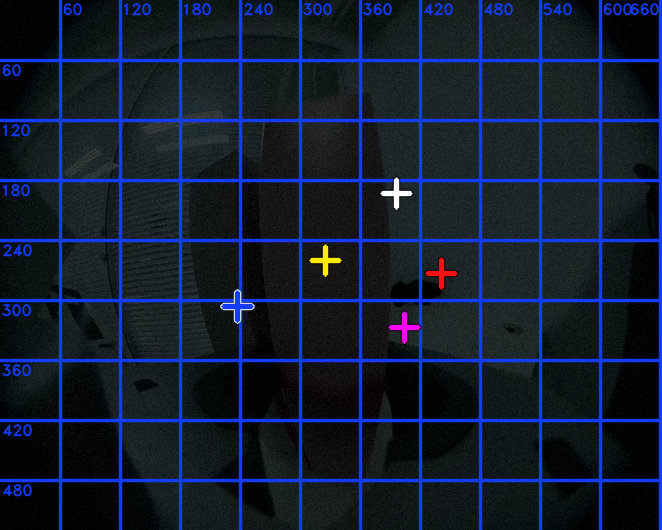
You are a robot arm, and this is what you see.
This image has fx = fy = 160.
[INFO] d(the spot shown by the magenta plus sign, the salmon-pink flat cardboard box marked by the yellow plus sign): 48.4 cm
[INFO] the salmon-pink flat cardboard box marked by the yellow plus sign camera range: 4.8 cm
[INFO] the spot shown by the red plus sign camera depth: 60.5 cm
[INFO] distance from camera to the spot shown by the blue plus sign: 9.0 cm
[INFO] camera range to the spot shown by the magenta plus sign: 43.5 cm
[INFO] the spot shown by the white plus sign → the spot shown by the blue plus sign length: 81.5 cm
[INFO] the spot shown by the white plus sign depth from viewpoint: 70.4 cm
